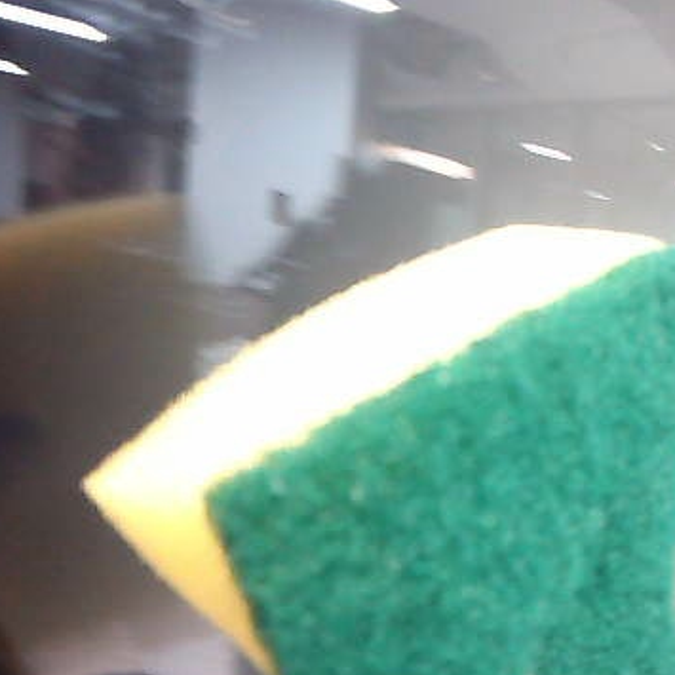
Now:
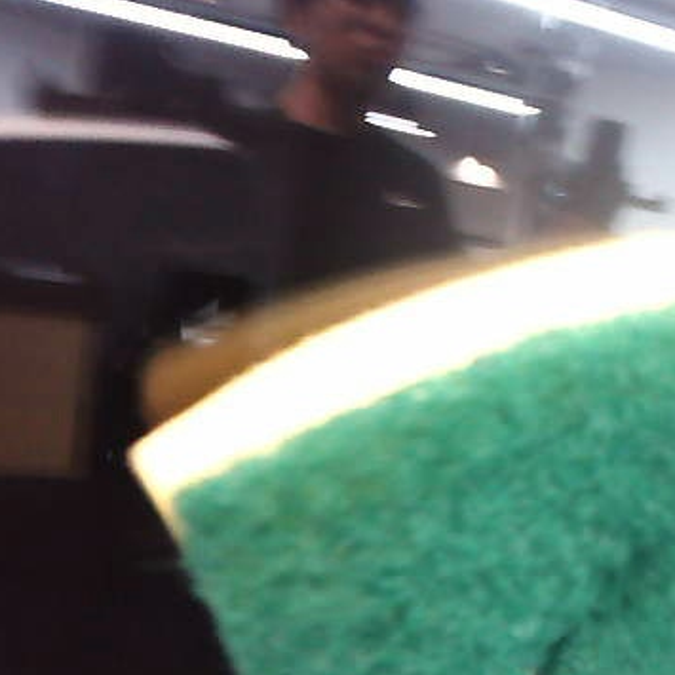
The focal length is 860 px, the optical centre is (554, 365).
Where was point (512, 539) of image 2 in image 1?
moved
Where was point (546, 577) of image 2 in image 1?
moved
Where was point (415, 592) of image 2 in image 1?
moved
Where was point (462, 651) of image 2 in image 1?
moved
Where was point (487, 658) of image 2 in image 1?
moved
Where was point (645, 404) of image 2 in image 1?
moved
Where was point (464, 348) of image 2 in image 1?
moved
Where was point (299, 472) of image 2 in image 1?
moved
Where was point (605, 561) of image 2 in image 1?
moved
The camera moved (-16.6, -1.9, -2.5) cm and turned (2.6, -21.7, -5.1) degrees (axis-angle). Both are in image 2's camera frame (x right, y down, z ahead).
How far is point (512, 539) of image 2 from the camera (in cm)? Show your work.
In image 1: it moved, so can't triangulate
Depth by eye ≈ 8.5 cm
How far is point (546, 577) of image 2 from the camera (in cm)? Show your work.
In image 1: it moved, so can't triangulate
Depth by eye ≈ 8.8 cm
